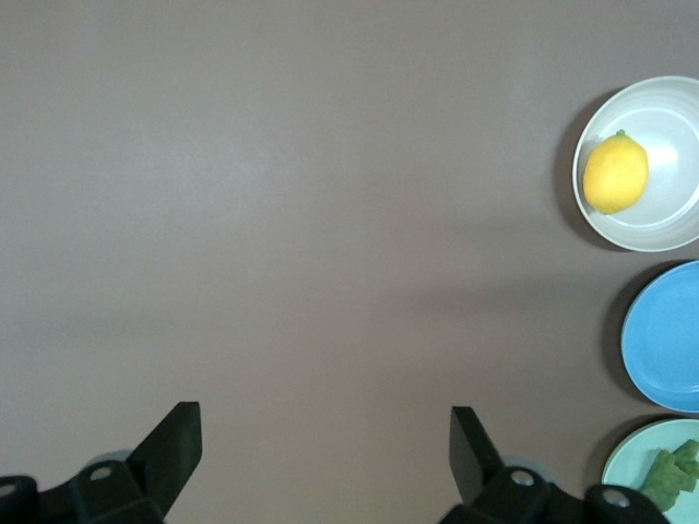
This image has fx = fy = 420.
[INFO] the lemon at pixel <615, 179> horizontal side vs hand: right
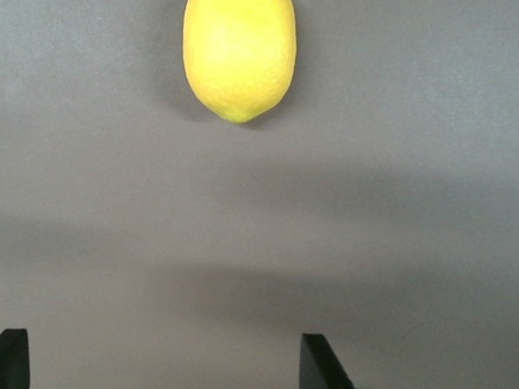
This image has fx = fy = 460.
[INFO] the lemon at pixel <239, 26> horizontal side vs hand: right
